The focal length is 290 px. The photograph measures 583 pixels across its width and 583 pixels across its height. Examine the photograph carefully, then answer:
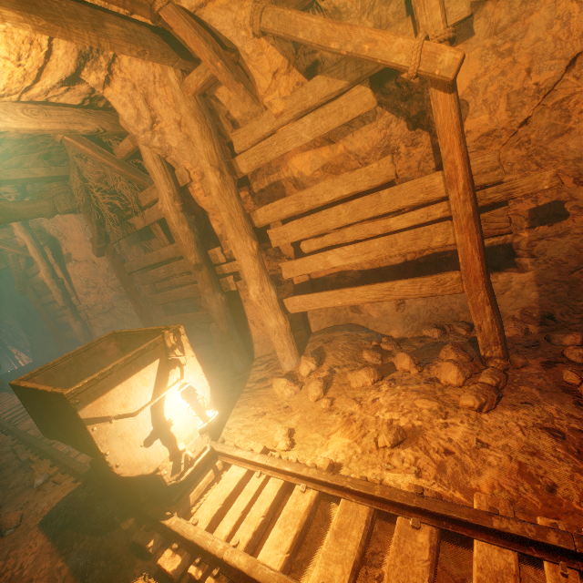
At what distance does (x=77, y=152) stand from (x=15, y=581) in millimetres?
5399

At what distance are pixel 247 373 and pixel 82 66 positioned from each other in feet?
15.1

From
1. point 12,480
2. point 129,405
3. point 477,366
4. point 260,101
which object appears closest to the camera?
point 129,405

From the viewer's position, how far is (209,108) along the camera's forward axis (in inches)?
152

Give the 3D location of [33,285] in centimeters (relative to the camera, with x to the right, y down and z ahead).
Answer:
(-863, -20, 974)

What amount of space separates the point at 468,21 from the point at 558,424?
340 cm

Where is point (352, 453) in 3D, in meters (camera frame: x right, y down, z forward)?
(0.54, 1.44, 2.60)

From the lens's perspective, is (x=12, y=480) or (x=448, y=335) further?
(x=12, y=480)

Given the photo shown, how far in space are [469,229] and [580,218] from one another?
3.84 ft

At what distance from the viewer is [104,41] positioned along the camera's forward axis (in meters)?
2.59

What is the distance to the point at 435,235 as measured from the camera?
9.84 ft

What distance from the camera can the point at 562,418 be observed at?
217 cm

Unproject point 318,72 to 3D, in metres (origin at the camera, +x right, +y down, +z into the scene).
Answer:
(0.29, -2.36, 3.14)

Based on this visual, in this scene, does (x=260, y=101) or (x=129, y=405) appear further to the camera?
(x=260, y=101)

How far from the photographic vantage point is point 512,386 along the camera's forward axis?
2564mm

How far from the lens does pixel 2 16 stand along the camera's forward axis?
206cm

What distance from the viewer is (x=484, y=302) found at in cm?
277

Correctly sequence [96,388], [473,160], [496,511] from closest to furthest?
[496,511] < [96,388] < [473,160]

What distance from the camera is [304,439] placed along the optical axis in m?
3.08

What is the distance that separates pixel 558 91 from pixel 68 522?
233 inches

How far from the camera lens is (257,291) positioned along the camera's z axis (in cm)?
411

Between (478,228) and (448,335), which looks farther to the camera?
(448,335)

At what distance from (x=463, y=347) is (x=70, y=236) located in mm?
9746
